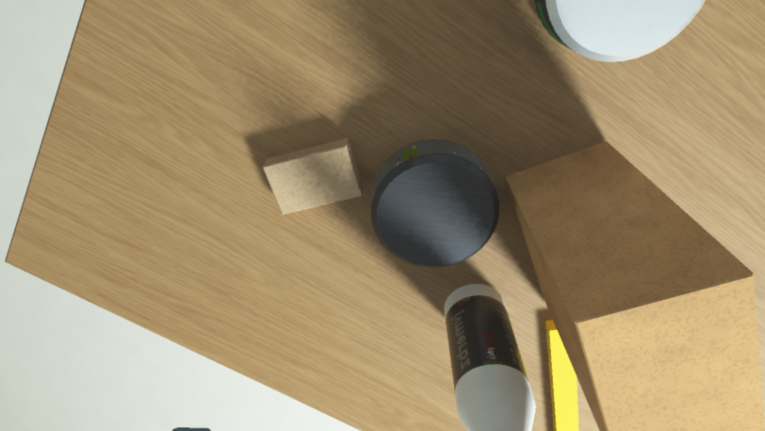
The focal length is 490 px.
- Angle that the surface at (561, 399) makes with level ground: 0°
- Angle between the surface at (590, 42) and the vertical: 90°
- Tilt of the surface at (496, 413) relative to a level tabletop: 68°
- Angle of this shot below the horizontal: 62°
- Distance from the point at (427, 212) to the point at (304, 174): 8.7 centimeters
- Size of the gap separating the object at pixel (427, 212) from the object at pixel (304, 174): 0.7 centimeters
